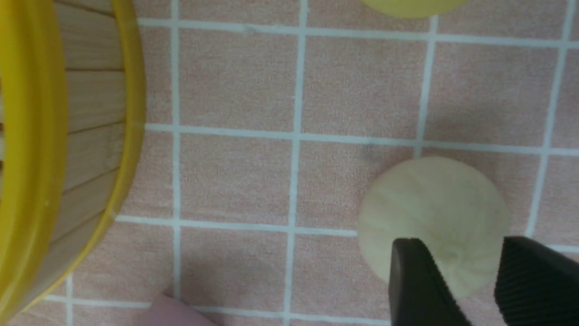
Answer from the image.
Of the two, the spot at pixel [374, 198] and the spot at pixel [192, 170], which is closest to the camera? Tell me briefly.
the spot at pixel [374, 198]

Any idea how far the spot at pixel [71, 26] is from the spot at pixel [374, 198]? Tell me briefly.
Somewhere around 0.107 m.

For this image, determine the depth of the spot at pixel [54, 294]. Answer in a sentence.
That's 0.187 m.

